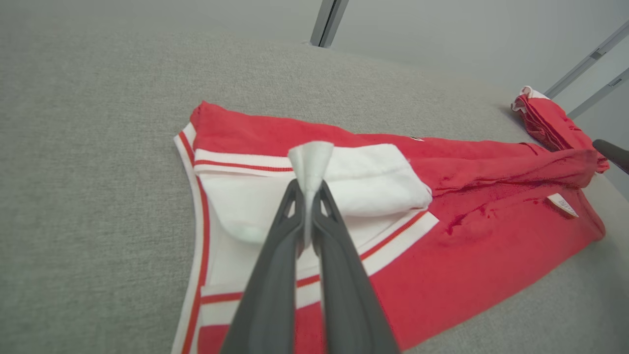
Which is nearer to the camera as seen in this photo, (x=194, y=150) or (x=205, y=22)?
(x=194, y=150)

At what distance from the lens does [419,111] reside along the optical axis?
309mm

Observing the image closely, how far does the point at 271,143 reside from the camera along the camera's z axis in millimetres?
181

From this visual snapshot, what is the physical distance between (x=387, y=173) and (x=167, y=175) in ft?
0.484

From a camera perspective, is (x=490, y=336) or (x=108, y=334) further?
(x=490, y=336)

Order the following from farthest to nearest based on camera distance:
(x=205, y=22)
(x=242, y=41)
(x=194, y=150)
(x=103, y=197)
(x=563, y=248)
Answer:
(x=205, y=22) > (x=242, y=41) > (x=563, y=248) > (x=194, y=150) > (x=103, y=197)

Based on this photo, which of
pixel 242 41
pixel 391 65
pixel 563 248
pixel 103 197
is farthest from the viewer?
pixel 391 65

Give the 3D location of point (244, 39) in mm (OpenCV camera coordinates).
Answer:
(-92, -168, 312)

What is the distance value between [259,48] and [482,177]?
0.290m

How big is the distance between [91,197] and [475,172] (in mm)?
295

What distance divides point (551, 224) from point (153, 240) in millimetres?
357

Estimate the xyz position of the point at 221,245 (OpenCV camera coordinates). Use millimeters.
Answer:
(-54, 45, 137)

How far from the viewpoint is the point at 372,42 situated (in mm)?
696

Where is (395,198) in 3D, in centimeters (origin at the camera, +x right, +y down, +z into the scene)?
(5.4, 2.1, 16.1)

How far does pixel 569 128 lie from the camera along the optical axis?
390 mm

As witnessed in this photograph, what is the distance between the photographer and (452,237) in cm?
19.1

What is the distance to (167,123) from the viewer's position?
18.0cm

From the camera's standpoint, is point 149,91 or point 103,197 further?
point 149,91

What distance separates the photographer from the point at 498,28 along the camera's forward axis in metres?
0.733

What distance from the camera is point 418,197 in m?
0.170

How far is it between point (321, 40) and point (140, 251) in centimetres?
68.1

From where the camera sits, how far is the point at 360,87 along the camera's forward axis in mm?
305

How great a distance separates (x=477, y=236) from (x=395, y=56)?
68.7 centimetres
